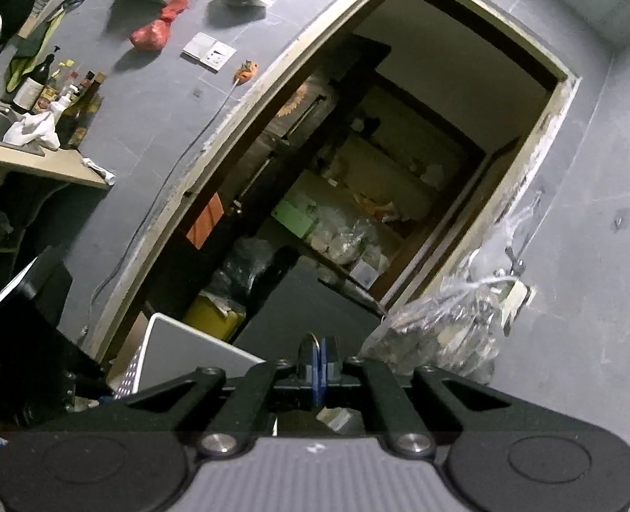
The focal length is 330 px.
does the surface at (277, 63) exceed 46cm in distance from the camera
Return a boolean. True
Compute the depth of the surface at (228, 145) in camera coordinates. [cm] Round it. From the viewpoint of this photo, the surface at (228, 145) is 88cm away.
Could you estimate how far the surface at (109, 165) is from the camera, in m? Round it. The surface at (109, 165) lies at roughly 0.88m from the camera.
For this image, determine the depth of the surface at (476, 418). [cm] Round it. The distance from the camera to the surface at (476, 418) is 6cm.
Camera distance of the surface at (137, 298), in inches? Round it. The depth of the surface at (137, 298) is 38in.
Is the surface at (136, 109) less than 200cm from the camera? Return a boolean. True
